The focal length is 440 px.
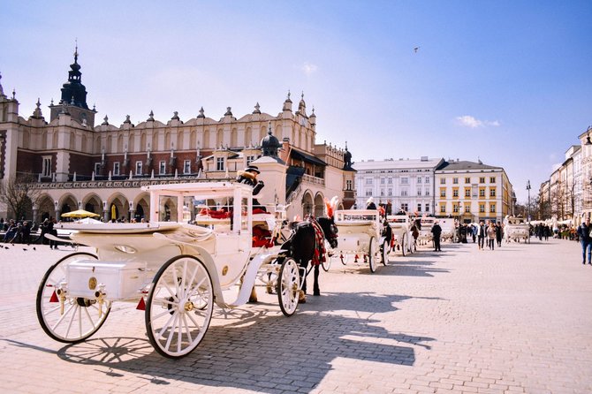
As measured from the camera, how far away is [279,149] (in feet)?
147

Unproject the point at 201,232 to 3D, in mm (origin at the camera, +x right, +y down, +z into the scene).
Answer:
(-1178, 448, 5543)

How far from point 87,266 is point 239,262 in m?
2.32

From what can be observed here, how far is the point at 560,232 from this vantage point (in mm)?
52094

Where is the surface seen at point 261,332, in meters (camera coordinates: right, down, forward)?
(-0.51, 1.97, 6.43)

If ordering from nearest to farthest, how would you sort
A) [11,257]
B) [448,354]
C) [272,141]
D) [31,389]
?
[31,389]
[448,354]
[11,257]
[272,141]

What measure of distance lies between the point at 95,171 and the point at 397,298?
60.3 m

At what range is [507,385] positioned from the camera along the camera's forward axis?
4.36 meters

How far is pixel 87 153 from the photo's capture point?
6156 centimetres

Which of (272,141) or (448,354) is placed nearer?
(448,354)

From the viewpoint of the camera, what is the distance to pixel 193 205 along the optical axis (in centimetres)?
791

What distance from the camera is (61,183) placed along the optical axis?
4888 cm

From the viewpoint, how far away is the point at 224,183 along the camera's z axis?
653 cm

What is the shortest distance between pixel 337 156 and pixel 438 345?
57.9 metres

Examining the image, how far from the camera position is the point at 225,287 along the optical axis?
642 cm

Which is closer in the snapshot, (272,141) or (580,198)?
(272,141)

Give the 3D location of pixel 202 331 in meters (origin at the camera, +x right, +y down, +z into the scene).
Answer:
(-1.13, 1.63, 5.36)

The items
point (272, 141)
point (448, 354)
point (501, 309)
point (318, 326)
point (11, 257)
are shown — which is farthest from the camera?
point (272, 141)

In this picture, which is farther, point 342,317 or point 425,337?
point 342,317

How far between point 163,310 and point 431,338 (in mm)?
4615

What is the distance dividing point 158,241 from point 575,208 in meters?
80.9

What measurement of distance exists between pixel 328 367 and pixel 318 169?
49.2 m

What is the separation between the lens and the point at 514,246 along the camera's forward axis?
31531 millimetres
